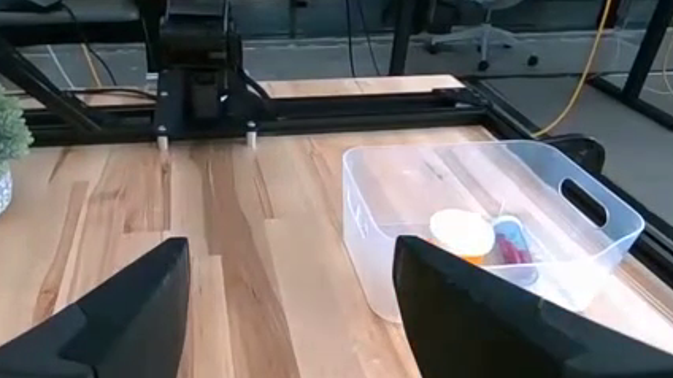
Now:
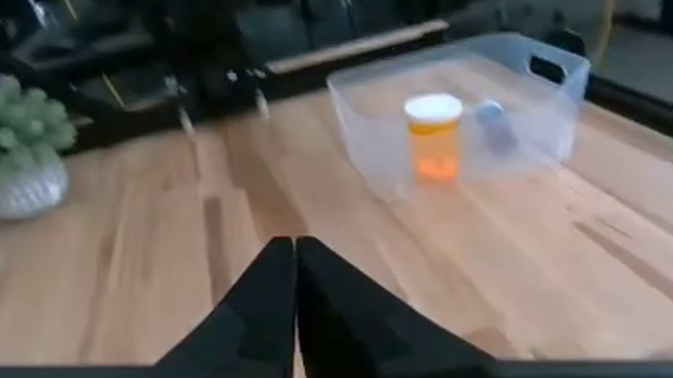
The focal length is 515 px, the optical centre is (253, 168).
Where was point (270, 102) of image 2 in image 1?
[261, 136]
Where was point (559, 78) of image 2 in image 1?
[598, 215]
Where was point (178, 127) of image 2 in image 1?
[152, 143]
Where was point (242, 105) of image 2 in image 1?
[229, 133]
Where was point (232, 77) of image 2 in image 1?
[224, 98]
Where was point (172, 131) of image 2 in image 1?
[144, 144]
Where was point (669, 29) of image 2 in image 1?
[629, 101]
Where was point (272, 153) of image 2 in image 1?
[256, 208]
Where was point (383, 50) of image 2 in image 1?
[389, 99]
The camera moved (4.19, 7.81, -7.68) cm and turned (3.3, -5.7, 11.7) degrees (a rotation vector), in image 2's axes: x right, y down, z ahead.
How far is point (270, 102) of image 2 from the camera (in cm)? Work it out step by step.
Same point in image 1: (261, 136)
Lens distortion: small
With the camera's turn undone = (261, 136) rotated by (-3.3, 5.7, -11.7) degrees = (308, 159)
Shift in y = 159 - 102 = 57 px
Pixels from centre = 159 - 168 = -9 px
Depth = (focal length * move down - pixels from centre * move ahead) / shift = (515 * 7.81 - (-9) * (-7.68)) / 57 = (4022.15 - 69.12) / 57 = 3953.03 / 57 = 69.4 cm
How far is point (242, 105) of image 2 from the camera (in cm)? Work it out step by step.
Same point in image 1: (229, 133)
Lens distortion: small
With the camera's turn undone = (229, 133) rotated by (-3.3, 5.7, -11.7) degrees = (276, 163)
Shift in y = 163 - 105 = 58 px
Pixels from centre = 163 - 168 = -5 px
Depth = (focal length * move down - pixels from centre * move ahead) / shift = (515 * 7.81 - (-5) * (-7.68)) / 58 = (4022.15 - 38.4) / 58 = 3983.75 / 58 = 68.7 cm
